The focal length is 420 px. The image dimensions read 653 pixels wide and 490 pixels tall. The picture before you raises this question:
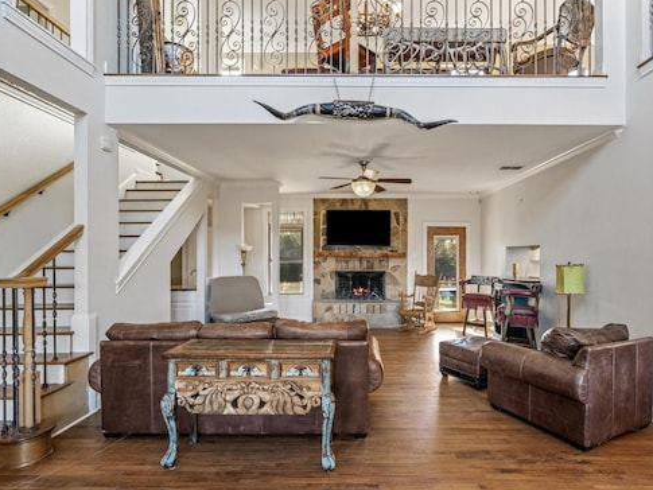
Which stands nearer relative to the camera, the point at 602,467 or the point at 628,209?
the point at 602,467

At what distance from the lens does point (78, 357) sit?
3385mm

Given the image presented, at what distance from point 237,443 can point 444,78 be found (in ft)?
11.2

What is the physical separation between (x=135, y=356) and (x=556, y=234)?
15.3ft

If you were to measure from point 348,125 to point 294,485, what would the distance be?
114 inches

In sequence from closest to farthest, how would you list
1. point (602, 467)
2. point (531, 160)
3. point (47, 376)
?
point (602, 467)
point (47, 376)
point (531, 160)

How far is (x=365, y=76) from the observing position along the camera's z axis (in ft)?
12.3

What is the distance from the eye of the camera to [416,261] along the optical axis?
820 cm

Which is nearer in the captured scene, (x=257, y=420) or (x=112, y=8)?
(x=257, y=420)

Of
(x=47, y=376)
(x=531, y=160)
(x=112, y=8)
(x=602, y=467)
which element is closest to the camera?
(x=602, y=467)

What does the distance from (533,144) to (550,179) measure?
111 cm

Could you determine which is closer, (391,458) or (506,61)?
(391,458)

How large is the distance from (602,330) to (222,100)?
144 inches

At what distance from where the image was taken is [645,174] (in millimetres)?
3281

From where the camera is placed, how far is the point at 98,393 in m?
3.35

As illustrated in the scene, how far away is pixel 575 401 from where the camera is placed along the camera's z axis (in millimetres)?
2680

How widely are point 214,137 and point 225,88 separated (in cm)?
63

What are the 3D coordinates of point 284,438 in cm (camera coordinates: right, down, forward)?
(-29, 139, 297)

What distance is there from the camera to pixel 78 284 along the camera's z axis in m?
3.60

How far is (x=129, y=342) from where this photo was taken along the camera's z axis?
2.99 metres

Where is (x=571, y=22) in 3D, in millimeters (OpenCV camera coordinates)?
(2352, -2130, 3937)

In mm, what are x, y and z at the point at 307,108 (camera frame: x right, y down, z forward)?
(-152, -1166, 3641)

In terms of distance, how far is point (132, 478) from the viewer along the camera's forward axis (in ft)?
8.14
